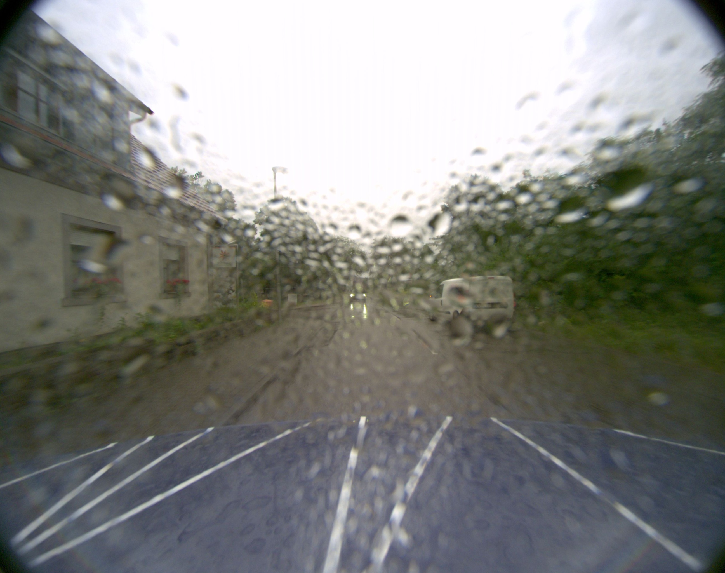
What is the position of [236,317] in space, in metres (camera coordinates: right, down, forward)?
(-4.24, 0.93, 8.49)

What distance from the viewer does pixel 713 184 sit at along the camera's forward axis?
23.4 feet

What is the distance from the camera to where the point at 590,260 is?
25.4 feet

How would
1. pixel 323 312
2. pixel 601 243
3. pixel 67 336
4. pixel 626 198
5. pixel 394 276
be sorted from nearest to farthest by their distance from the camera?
pixel 67 336, pixel 626 198, pixel 601 243, pixel 323 312, pixel 394 276

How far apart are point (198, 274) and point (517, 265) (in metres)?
12.5

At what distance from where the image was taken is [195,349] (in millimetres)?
5542

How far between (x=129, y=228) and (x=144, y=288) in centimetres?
159

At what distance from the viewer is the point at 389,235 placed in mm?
61656

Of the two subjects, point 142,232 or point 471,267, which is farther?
point 471,267

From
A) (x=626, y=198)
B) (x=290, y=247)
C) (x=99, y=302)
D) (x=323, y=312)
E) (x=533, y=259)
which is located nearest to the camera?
(x=99, y=302)

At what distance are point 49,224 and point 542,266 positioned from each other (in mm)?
13416

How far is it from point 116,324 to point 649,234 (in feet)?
46.0

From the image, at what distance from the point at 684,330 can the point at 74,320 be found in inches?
501

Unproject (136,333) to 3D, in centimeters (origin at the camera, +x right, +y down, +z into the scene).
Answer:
(-495, 96, 554)

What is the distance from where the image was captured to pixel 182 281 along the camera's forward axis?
27.7ft

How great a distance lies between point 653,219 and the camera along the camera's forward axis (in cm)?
576

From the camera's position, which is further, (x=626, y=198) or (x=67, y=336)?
(x=626, y=198)

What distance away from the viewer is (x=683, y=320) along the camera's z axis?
18.0 feet

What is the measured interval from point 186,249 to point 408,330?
8.08 m

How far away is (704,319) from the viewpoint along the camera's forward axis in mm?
5213

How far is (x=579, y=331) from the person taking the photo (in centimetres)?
690

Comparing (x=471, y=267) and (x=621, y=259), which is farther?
(x=471, y=267)

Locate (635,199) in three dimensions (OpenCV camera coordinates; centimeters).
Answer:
(626, -207, 586)
